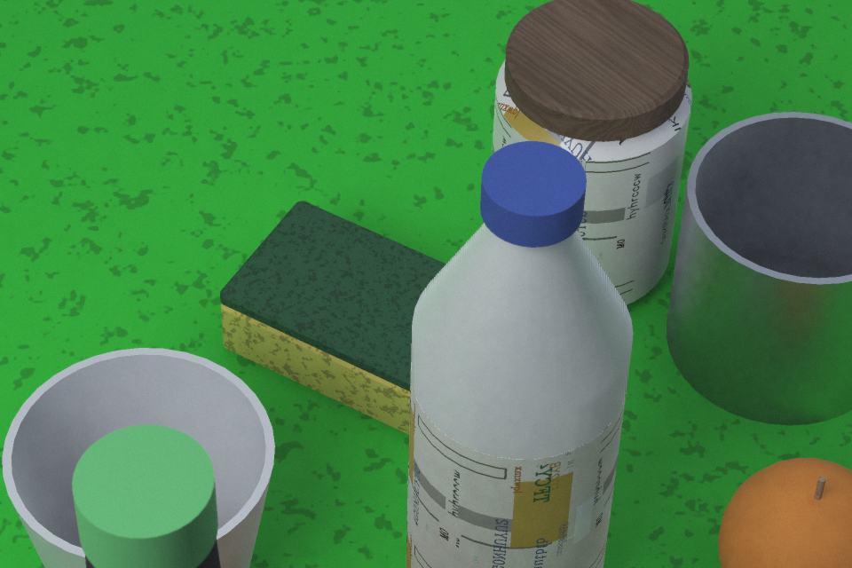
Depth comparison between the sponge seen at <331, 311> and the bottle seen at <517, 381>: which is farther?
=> sponge
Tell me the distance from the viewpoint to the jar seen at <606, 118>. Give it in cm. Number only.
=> 85.3
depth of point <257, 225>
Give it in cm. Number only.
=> 96.3
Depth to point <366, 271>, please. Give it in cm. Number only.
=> 90.4
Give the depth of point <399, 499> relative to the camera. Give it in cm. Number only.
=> 87.4
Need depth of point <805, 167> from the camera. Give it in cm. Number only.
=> 91.5
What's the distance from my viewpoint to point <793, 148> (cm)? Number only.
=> 90.8
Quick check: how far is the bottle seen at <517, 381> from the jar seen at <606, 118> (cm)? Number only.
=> 17.8
